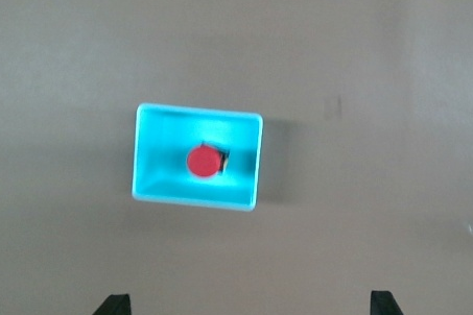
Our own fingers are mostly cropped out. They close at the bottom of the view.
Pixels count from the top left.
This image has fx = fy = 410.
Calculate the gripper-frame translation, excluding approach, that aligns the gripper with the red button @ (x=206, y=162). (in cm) Left: 7.1 centimeters, up: 2.3 centimeters.
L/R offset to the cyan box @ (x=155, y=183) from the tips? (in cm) Left: 14.6 centimeters.
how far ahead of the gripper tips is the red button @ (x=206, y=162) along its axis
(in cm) 28.8 centimeters.
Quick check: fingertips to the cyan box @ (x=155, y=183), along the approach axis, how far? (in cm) 34.3 centimeters.
